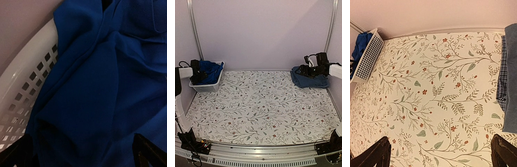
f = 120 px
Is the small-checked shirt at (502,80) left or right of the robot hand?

right

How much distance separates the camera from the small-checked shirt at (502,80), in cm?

24.7 centimeters

